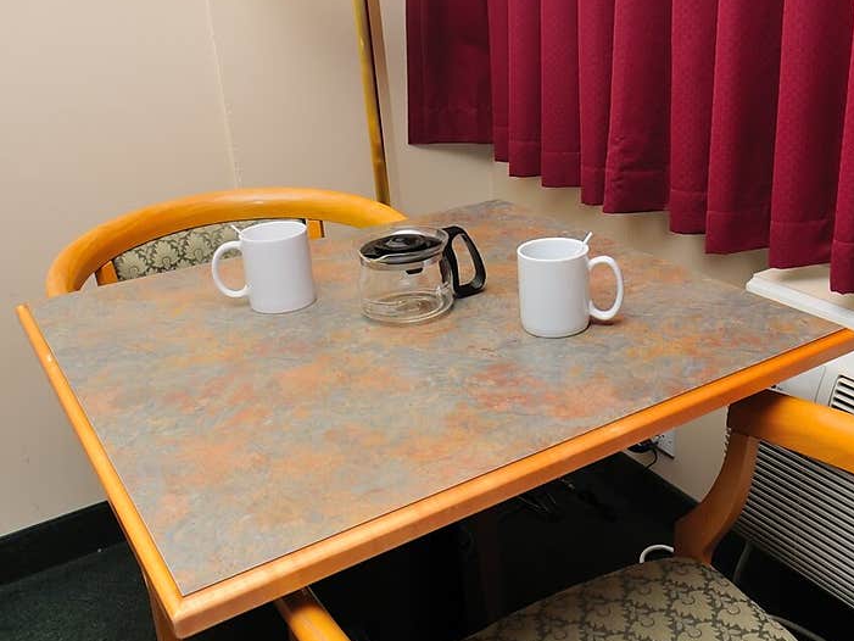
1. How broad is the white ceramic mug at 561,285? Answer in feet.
Looks like 0.4ft.
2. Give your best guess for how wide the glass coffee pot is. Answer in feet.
I'd put it at 0.4ft.
